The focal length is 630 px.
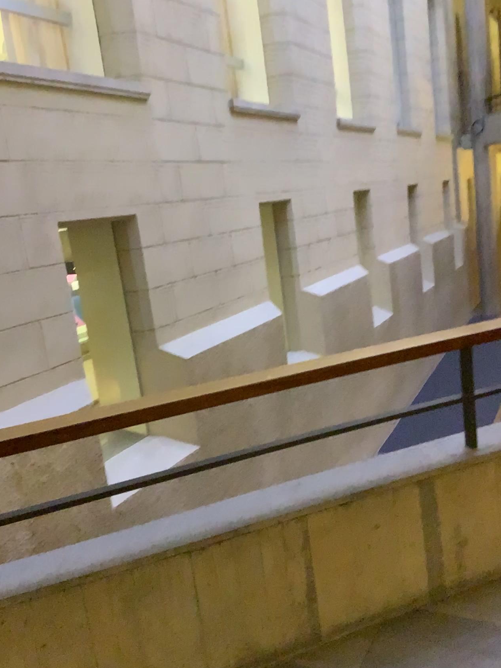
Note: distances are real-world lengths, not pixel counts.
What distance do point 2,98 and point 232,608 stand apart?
13.2ft

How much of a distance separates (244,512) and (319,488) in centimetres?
28

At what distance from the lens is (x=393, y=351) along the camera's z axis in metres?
2.15

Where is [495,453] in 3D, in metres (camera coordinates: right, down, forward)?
(0.90, 0.44, 2.33)

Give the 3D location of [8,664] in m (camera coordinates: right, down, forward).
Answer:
(-0.68, 0.93, 1.78)

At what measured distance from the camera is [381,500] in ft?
7.01

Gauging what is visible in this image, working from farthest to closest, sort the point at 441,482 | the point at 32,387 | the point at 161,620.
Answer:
the point at 32,387 → the point at 441,482 → the point at 161,620

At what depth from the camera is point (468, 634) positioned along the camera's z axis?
2066 mm

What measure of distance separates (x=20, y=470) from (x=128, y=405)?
2.80m

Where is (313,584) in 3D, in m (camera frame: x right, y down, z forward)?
(0.21, 0.82, 2.08)

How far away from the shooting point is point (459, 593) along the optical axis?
7.51ft

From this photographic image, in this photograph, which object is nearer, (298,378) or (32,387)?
(298,378)

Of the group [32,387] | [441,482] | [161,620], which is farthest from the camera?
[32,387]

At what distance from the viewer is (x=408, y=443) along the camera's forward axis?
2.35m

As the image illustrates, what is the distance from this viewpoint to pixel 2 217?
4.65 m

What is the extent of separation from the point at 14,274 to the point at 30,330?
0.44 m

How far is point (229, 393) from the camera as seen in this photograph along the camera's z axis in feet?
6.42

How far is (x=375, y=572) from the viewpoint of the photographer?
2.17m

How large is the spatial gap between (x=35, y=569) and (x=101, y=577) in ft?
0.64

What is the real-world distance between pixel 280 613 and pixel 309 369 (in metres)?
0.80

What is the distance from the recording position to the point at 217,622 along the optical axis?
78.1 inches

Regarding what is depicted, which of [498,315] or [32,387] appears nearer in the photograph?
[498,315]
